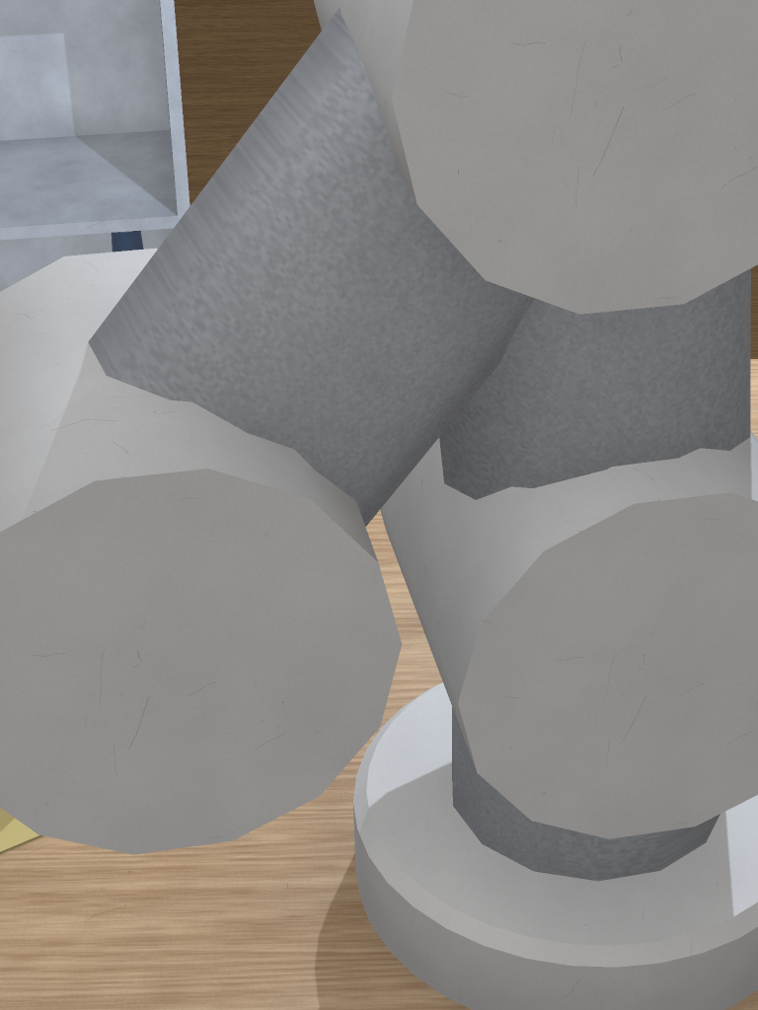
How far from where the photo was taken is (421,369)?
421 mm

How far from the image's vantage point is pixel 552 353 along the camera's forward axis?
0.44 m

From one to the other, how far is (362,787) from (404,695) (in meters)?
0.10

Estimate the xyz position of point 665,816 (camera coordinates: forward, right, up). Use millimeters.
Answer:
(492, 76, -82)

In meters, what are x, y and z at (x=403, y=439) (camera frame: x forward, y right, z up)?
(0.432, 0.006, 0.015)

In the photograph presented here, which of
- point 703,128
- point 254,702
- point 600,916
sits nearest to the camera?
point 703,128

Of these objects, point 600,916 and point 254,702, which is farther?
point 600,916

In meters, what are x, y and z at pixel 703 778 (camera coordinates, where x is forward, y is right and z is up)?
(0.487, 0.085, -0.072)

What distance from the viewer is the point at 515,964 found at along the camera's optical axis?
508 mm

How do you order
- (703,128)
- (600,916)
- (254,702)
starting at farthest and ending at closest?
(600,916) > (254,702) > (703,128)

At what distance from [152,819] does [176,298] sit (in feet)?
0.40

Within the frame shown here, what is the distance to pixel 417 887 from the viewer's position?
52.4 centimetres

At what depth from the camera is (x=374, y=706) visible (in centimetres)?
43.6

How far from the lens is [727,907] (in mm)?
514

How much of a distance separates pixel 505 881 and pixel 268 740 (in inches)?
4.74

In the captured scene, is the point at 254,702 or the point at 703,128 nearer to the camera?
the point at 703,128

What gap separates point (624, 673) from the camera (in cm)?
46.3

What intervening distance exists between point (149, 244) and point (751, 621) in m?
1.52

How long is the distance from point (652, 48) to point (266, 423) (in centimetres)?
11.6

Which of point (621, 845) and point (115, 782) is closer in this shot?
point (115, 782)

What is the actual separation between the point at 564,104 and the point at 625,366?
7.8 centimetres

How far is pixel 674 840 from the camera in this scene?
0.53 metres

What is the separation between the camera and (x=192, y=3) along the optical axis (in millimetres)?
4098
